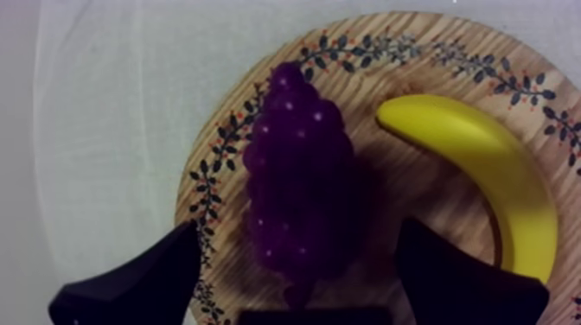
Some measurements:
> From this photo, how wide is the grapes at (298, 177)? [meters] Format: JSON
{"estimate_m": 0.056}
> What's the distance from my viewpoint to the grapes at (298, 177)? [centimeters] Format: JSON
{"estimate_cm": 16.4}
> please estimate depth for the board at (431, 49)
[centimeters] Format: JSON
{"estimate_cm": 17.0}
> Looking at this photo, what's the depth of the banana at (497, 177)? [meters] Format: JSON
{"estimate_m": 0.142}
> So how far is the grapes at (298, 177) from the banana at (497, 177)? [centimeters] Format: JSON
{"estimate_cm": 10.1}
